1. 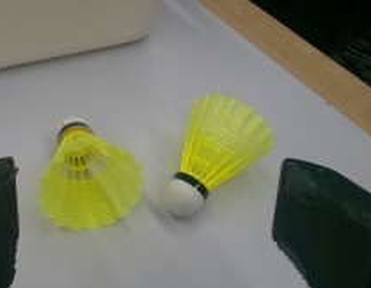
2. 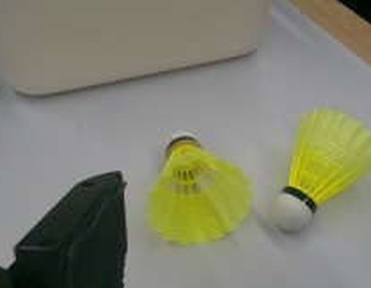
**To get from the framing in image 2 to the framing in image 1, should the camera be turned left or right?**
right

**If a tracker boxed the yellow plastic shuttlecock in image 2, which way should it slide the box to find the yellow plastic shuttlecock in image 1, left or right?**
left

